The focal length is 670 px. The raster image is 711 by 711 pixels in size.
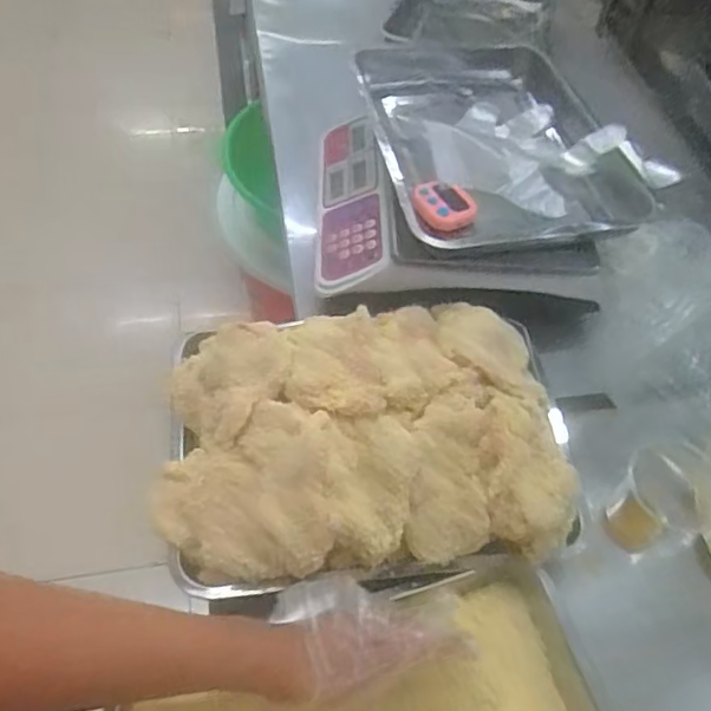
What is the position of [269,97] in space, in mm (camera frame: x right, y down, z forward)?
(-150, -452, 1172)

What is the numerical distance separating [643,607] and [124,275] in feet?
6.545

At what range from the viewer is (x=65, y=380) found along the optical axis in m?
2.369

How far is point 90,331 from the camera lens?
2422mm

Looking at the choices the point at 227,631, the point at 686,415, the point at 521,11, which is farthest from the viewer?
the point at 521,11

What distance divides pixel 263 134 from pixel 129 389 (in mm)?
1362

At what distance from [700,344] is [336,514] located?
46.8 cm

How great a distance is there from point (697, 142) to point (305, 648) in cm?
210.0

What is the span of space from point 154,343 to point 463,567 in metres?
2.020

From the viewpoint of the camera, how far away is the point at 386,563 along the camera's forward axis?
0.596 metres

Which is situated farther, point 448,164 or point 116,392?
point 116,392

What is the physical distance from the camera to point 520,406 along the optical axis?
1.977 feet

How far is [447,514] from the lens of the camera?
1.879 ft

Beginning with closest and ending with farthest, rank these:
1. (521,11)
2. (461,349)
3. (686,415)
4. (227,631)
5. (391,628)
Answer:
1. (227,631)
2. (391,628)
3. (461,349)
4. (686,415)
5. (521,11)

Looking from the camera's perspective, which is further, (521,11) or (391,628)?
(521,11)

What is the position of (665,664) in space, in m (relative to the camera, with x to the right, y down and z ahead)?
(0.294, 0.293, 0.633)

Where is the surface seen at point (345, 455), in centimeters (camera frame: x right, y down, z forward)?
(-0.9, 8.5, 57.1)

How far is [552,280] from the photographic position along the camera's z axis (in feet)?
2.464

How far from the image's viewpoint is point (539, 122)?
0.889 metres

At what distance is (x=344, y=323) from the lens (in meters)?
0.640

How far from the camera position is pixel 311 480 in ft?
1.779

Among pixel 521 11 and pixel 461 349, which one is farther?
pixel 521 11

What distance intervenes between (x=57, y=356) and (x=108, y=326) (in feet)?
0.659
